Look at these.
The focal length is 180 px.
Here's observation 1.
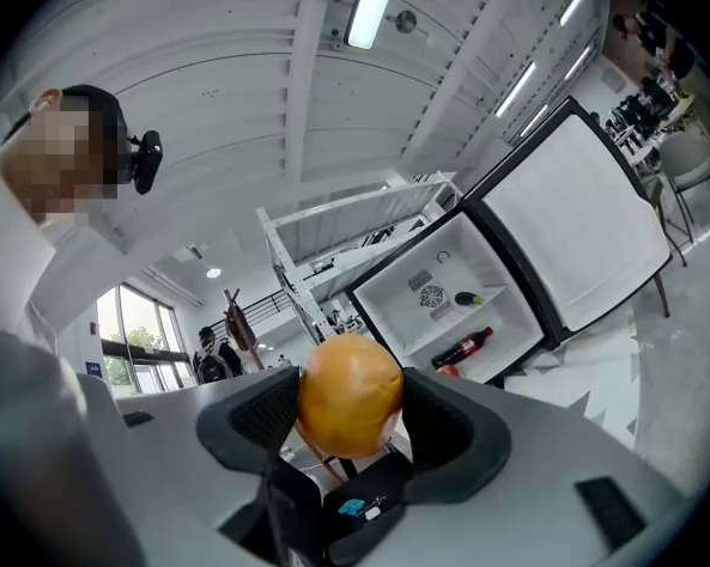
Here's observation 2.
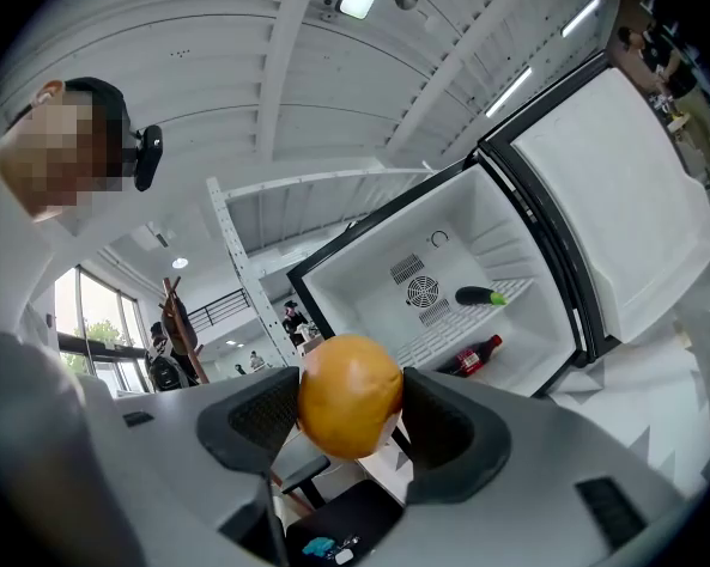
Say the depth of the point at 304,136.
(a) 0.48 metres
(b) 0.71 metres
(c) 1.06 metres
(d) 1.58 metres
(d)
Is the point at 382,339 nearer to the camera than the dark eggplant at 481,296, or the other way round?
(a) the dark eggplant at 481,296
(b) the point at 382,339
(a)
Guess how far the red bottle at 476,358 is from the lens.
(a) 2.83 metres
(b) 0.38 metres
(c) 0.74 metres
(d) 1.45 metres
(b)
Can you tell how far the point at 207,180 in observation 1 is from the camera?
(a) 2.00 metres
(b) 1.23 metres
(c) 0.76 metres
(b)
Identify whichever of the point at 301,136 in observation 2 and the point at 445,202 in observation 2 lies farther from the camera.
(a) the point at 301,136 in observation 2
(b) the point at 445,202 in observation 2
(a)
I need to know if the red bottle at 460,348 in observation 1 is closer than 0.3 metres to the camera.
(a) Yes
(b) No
(b)
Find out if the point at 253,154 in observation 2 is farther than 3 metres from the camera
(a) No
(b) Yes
(a)
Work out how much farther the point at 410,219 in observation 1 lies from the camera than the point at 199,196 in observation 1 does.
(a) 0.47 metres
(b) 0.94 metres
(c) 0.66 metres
(b)
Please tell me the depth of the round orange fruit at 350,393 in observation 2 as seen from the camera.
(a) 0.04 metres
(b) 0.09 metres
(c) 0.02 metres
(b)
